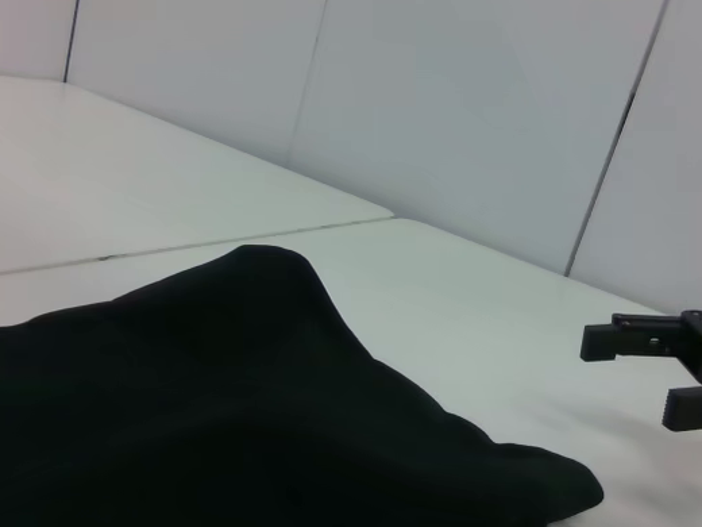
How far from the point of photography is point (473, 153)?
0.897 m

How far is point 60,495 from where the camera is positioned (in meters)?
0.294

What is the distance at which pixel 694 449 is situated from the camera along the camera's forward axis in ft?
1.684

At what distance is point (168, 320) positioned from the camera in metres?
0.427

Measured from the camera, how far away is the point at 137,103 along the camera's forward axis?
1094mm

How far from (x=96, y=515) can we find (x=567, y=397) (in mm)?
338

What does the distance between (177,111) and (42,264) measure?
593mm

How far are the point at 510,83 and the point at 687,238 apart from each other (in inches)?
9.21

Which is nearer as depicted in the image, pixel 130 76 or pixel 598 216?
pixel 598 216

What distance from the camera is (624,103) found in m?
0.816

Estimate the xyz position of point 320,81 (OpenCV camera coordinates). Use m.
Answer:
(-0.036, -0.215, 0.972)

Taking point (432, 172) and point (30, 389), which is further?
point (432, 172)

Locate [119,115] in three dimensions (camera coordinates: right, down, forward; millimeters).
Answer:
(-291, -186, 1028)

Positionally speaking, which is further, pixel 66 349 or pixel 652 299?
pixel 652 299

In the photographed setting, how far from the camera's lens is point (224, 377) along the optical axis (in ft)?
1.354

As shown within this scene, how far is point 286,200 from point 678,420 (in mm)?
520

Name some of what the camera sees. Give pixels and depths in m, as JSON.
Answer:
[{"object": "shirt", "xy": [196, 419], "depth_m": 0.361}]

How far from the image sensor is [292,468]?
0.347 meters
